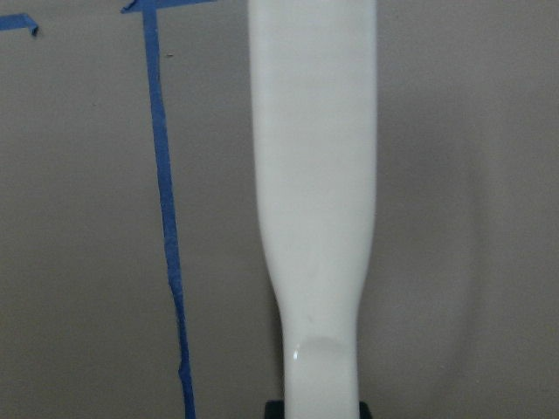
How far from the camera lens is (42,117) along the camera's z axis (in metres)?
0.29

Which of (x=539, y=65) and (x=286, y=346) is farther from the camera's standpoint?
(x=539, y=65)

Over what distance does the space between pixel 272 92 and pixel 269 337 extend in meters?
0.20

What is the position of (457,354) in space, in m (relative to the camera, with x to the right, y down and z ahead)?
(0.120, 0.100, 0.275)

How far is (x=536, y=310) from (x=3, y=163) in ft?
1.27

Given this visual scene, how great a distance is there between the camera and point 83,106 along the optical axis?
28.5 centimetres

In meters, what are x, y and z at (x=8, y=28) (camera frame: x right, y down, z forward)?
(-0.194, -0.128, 0.286)

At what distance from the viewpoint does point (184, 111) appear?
27.9 cm

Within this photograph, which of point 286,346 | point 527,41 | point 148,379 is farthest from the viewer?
point 148,379

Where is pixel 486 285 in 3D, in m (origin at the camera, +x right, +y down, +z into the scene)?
(0.138, 0.052, 0.272)

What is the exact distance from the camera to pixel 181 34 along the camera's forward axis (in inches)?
10.89

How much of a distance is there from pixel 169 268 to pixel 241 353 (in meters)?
0.08

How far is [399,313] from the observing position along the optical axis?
0.28 meters

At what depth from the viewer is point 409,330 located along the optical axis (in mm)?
277

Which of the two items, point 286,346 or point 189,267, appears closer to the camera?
point 286,346

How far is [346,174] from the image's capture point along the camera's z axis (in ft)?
0.40

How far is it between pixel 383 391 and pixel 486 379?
0.232 feet

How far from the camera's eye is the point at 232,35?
274mm

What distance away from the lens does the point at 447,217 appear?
27.2 cm

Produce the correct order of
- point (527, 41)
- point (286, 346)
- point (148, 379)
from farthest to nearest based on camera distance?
point (148, 379) > point (527, 41) > point (286, 346)

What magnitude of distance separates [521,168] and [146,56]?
0.27m

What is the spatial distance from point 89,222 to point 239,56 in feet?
0.52
